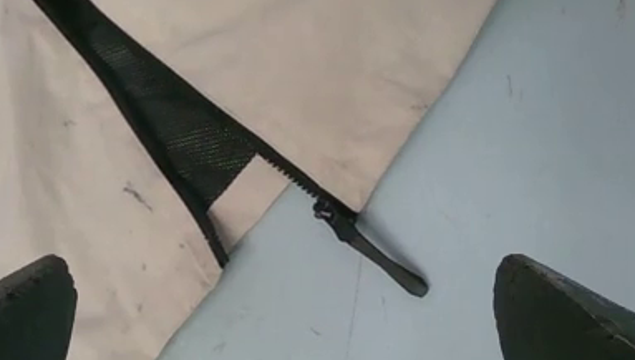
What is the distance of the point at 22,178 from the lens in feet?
1.46

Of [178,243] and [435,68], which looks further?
[178,243]

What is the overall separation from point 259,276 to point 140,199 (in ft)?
0.29

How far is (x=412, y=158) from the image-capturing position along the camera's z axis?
330 millimetres

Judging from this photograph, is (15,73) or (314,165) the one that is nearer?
(314,165)

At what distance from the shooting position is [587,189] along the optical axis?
0.29 meters

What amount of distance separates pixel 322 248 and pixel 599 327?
24.9 centimetres

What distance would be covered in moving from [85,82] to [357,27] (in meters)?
0.19

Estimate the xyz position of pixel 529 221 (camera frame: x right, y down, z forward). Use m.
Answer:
(0.087, 0.017, 0.300)

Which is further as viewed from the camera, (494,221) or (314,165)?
(314,165)

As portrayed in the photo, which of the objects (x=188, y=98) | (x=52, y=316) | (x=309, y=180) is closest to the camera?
(x=52, y=316)

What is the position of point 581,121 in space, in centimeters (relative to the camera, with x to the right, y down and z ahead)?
(10.7, -2.4, 29.4)

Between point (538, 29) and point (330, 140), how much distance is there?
107 millimetres

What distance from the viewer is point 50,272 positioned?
0.14 m

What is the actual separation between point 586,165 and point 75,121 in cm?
29.5

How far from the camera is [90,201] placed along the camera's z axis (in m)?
0.42

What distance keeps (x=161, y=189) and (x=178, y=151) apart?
0.02 m

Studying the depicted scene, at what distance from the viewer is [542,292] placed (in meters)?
0.12

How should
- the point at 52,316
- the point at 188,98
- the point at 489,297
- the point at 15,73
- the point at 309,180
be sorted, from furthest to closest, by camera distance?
the point at 15,73 > the point at 188,98 > the point at 309,180 > the point at 489,297 > the point at 52,316

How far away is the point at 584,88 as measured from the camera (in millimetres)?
296

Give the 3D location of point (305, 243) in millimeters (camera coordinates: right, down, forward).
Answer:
(-6, 31, 351)

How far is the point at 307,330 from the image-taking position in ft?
1.13

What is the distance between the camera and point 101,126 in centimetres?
42.4
